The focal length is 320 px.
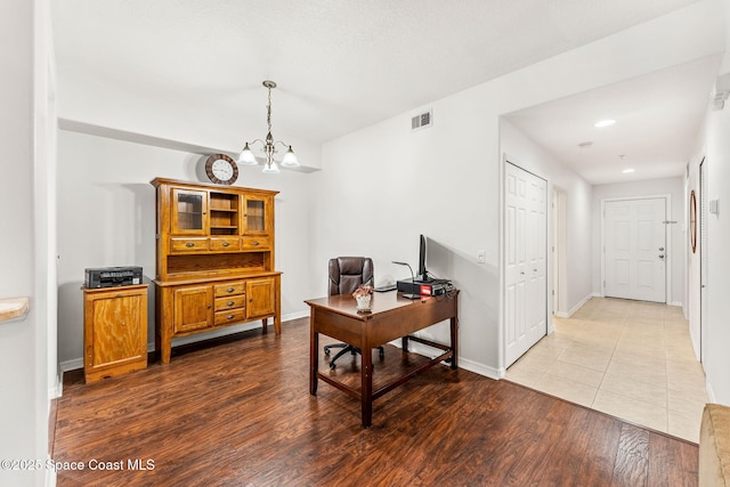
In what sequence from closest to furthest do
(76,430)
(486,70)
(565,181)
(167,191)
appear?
(76,430), (486,70), (167,191), (565,181)

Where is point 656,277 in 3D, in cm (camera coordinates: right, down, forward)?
(554, 65, 612)

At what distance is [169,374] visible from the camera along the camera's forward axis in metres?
3.08

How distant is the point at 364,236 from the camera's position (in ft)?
14.0

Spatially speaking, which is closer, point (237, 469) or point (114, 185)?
point (237, 469)

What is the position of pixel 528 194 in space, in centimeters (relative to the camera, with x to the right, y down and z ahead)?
(185, -56, 365)

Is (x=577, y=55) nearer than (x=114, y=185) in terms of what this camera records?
Yes

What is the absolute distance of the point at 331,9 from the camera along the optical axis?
206 centimetres

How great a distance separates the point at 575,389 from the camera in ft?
9.13

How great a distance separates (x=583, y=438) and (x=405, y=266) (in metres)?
2.15

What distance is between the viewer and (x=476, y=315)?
123 inches

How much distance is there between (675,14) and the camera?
206 centimetres

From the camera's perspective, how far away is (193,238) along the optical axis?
12.0 feet

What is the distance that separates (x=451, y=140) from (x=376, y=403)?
255 cm

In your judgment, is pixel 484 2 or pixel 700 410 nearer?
pixel 484 2

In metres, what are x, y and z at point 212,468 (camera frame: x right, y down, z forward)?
(-0.88, 1.30, 1.86)

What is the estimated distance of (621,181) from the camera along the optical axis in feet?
21.2

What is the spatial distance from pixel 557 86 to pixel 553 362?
2656mm

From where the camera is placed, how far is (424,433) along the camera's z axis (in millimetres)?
2170

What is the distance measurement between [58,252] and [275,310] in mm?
2280

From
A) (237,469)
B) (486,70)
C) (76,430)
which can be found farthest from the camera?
(486,70)

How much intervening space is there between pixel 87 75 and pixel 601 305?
7.97 m

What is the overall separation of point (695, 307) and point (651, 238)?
3.17 metres
